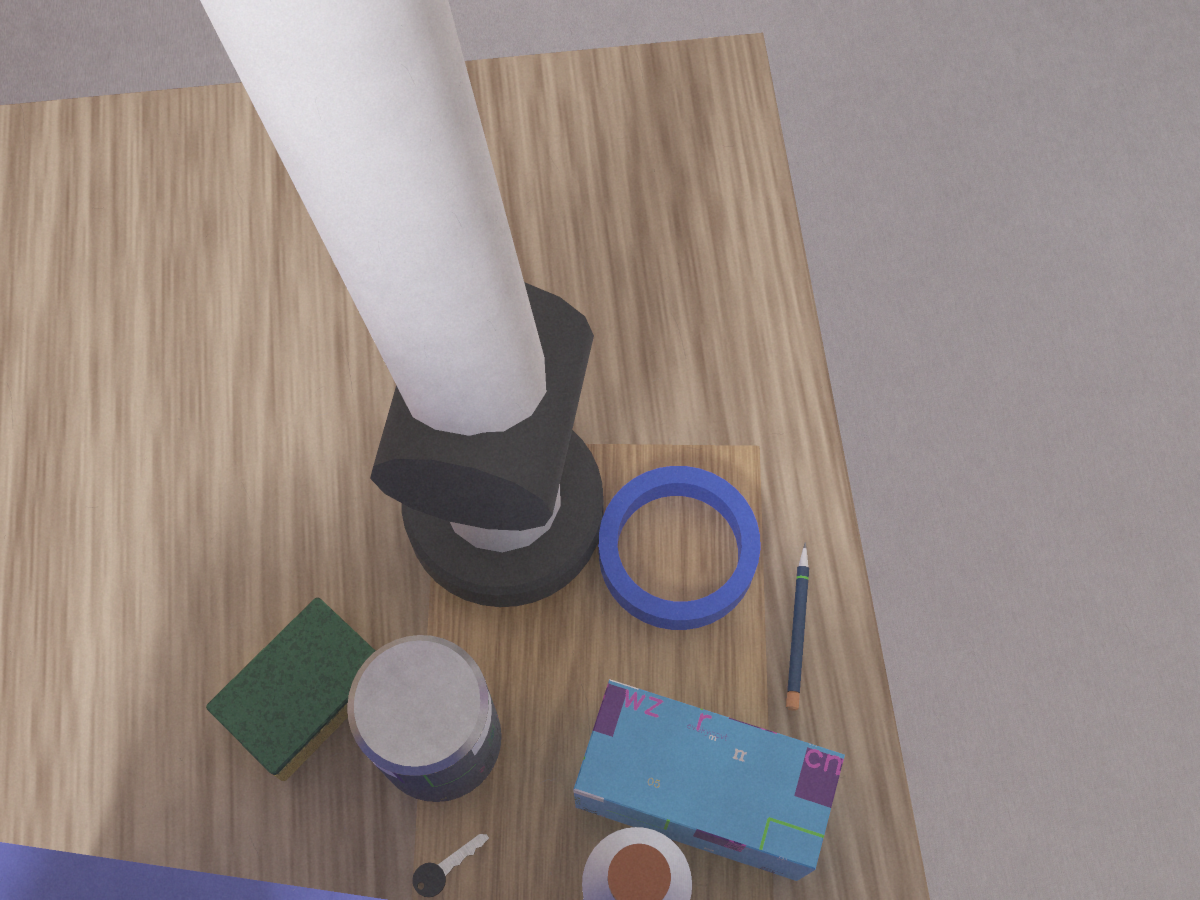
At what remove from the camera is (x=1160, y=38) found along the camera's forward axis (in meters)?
1.945

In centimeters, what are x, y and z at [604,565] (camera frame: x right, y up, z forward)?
(0.3, -7.0, 84.7)

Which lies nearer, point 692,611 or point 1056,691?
point 692,611

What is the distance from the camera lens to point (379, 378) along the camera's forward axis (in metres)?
0.920

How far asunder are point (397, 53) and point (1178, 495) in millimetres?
1495

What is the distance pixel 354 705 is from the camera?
72.9cm

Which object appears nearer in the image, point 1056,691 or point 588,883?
point 588,883

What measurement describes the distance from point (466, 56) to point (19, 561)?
1238mm

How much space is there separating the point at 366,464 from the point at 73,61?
4.278 ft

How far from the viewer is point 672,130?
0.990 metres

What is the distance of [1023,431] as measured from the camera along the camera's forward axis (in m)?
1.728

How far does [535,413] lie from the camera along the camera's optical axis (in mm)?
685

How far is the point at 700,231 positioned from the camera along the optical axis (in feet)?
3.150

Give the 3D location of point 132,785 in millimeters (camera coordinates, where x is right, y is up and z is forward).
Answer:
(-275, -197, 823)

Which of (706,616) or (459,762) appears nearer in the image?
(459,762)

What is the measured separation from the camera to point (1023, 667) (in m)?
1.619

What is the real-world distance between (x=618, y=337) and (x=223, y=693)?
33.8cm
